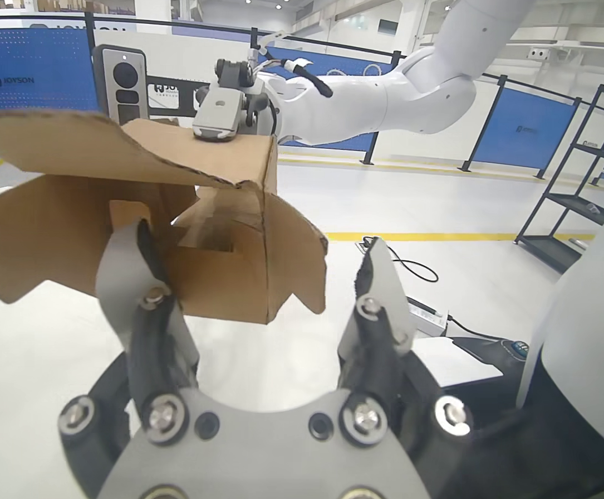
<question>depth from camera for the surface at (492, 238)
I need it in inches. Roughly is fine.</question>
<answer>82 inches</answer>
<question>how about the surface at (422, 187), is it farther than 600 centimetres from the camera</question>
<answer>No</answer>
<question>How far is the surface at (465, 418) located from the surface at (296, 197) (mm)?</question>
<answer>2196 millimetres</answer>
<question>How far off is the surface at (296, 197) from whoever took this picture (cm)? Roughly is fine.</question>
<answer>221 centimetres</answer>
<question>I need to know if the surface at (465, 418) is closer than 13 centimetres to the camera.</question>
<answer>Yes</answer>
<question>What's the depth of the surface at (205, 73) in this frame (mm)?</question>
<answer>2297 millimetres</answer>
